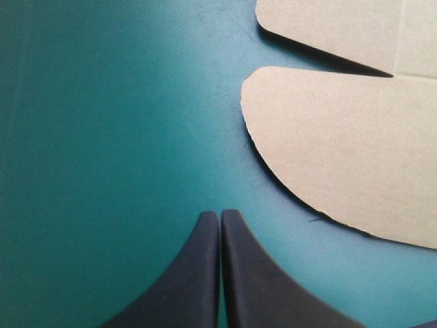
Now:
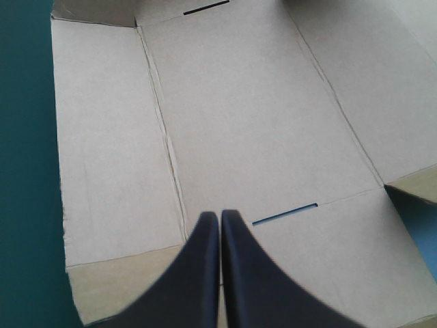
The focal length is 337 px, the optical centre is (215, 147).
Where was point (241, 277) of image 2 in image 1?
on the gripper
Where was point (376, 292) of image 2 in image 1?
out of view
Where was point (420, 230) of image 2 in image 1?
out of view
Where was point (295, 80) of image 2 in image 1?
out of view
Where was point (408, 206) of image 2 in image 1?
out of view
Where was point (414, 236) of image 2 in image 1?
out of view
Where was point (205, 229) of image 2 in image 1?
on the gripper
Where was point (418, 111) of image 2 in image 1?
out of view
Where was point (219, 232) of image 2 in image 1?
on the gripper
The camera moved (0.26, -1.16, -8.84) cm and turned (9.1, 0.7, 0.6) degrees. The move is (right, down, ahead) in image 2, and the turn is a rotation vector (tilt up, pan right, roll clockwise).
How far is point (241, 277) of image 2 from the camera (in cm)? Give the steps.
Same point in image 1: it moves with the camera, so can't triangulate
Depth by eye ≈ 7.6 cm
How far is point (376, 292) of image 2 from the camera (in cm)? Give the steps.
Same point in image 1: out of view, so can't triangulate
Depth by eye ≈ 25.5 cm
